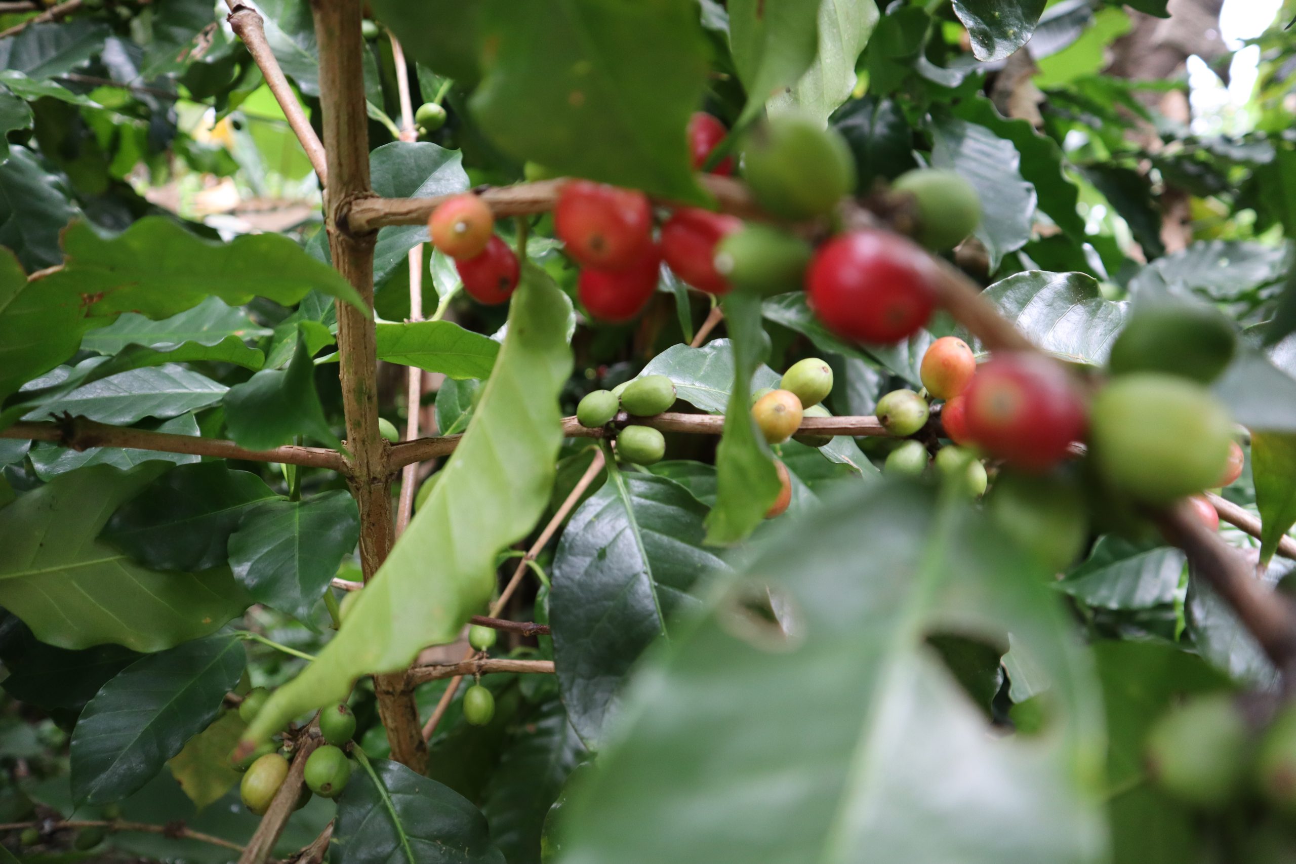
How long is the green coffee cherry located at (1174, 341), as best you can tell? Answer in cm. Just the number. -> 1.7
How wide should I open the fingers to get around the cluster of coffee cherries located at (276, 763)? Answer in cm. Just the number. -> 3.6
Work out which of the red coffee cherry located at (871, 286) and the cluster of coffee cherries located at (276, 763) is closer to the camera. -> red coffee cherry
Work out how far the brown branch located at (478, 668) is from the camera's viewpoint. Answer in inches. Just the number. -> 12.1
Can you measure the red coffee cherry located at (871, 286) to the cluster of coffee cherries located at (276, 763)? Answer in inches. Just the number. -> 9.3
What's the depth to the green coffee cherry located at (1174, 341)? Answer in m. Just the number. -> 0.126
